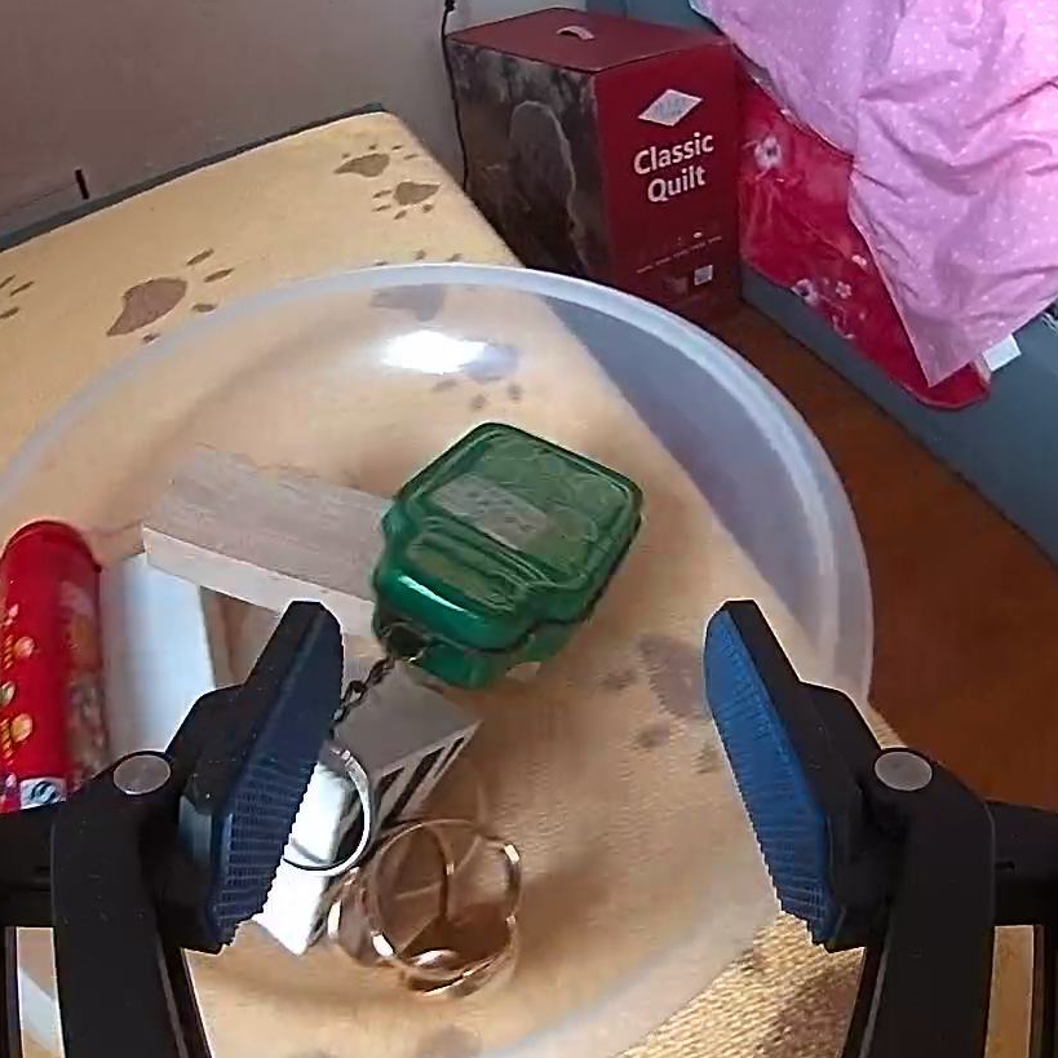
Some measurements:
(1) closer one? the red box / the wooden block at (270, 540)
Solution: wooden block
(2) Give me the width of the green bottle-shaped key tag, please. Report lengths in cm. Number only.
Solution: 4.4
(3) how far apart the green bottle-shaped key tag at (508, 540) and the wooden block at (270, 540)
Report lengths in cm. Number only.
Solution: 5.3
